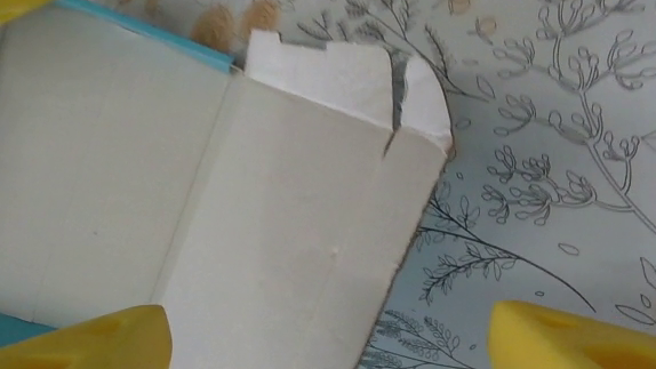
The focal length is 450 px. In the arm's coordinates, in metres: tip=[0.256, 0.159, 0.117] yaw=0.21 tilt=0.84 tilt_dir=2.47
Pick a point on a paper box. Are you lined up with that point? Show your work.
Paper box: pixel (135, 170)
Going straight down, the gripper lands at: (478, 278)
Offset right in the picture ≈ -0.183 m
Offset up in the picture ≈ 0.057 m
Picture right, in the arm's axes = (cos(yaw), sin(yaw)) = (cos(0.21), sin(0.21)) = (0.978, 0.208)
Picture up, in the arm's axes = (-sin(yaw), cos(yaw)) = (-0.208, 0.978)
Move = offset right × picture right + offset up × picture up = -0.183 × (0.978, 0.208) + 0.057 × (-0.208, 0.978) = (-0.191, 0.018) m
New position = tip + move = (0.256, 0.159) + (-0.191, 0.018) = (0.065, 0.177) m
Distance to move = √((-0.191)² + 0.018²) = 0.192 m
Lined up (within 0.02 m)? 0.192 ≥ 0.02, so no
